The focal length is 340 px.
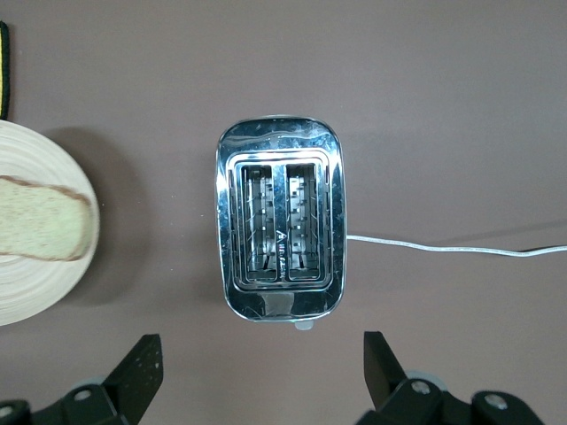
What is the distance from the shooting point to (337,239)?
41.2 cm

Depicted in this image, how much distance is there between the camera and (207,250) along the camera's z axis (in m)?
0.593

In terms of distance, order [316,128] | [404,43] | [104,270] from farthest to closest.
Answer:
1. [104,270]
2. [404,43]
3. [316,128]

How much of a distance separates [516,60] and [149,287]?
2.383ft

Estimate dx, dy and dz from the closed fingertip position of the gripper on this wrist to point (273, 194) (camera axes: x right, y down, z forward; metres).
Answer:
(-0.004, -0.083, 0.238)

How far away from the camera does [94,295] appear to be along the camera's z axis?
1.982 feet

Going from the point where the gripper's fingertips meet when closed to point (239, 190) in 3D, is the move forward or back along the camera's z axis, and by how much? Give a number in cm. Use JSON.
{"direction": "forward", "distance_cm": 24.1}

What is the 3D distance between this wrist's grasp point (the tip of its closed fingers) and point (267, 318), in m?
0.263

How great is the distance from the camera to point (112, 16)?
562 millimetres

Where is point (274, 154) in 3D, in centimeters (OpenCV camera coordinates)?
(-1.3, -6.9, 39.6)

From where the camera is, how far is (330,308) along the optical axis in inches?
16.42

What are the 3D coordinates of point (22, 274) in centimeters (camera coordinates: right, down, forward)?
(-45.5, 10.6, 58.8)

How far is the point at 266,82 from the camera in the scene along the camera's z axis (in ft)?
1.860

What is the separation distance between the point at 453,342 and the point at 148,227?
1.867 feet

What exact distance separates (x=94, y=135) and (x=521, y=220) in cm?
74.1

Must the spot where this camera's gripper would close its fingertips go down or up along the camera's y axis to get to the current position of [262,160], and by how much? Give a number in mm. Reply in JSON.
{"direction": "up", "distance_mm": 121}

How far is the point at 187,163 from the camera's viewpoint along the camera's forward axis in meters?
0.581

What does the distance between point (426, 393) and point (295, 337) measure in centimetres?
52.9

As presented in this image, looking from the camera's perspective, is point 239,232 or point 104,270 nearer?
point 239,232

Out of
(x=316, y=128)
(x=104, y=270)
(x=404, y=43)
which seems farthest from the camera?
(x=104, y=270)

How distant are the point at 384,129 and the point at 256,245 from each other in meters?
0.299

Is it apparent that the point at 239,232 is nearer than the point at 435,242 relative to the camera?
Yes

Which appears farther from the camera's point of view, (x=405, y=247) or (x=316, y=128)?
(x=405, y=247)

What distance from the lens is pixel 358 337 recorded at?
60.1 centimetres

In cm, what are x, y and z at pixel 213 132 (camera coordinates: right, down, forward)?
(-12.0, -13.7, 57.6)

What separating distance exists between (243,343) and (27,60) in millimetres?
607

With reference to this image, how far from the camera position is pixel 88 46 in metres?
0.567
